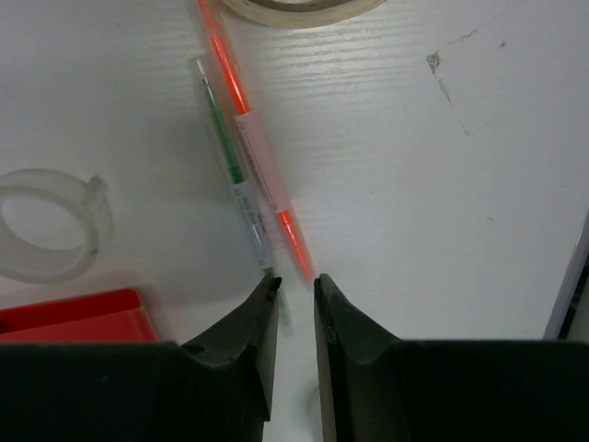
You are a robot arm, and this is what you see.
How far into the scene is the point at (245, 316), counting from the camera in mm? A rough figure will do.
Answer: It's about 97 mm away.
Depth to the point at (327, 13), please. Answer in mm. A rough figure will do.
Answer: I'd estimate 129 mm.
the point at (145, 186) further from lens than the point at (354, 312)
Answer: yes
